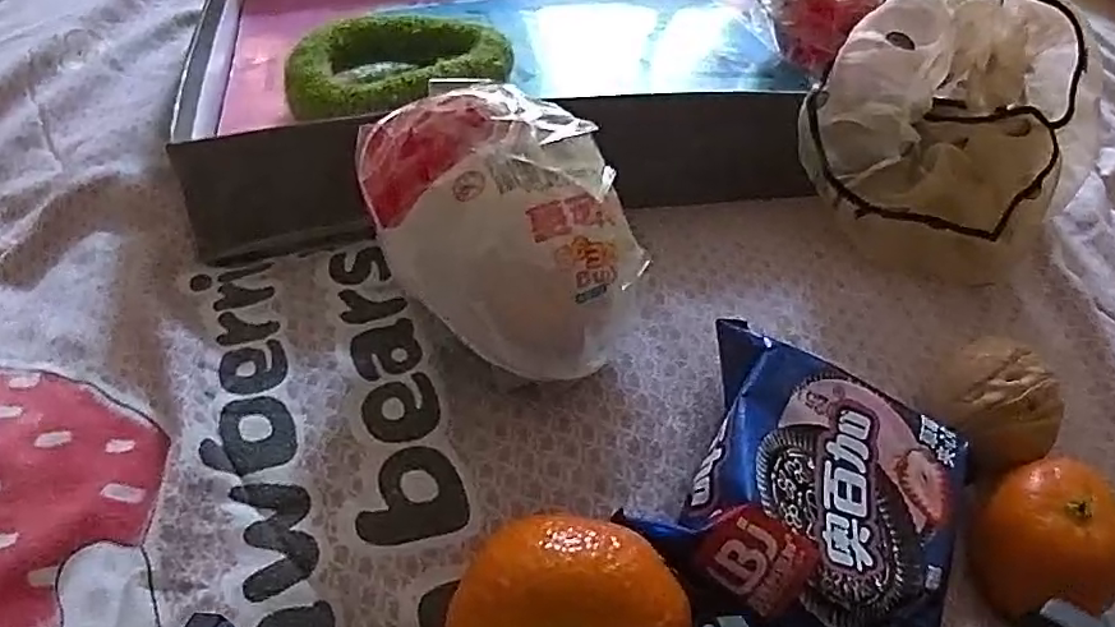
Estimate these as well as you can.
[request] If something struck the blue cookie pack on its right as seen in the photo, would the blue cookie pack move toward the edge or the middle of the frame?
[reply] the middle
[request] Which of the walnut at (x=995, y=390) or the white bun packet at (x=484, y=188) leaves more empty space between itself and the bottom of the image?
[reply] the white bun packet
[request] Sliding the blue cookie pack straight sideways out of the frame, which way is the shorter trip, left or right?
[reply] right
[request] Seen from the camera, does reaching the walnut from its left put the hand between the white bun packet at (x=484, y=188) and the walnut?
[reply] yes
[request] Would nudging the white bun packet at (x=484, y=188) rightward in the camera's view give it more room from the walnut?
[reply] no
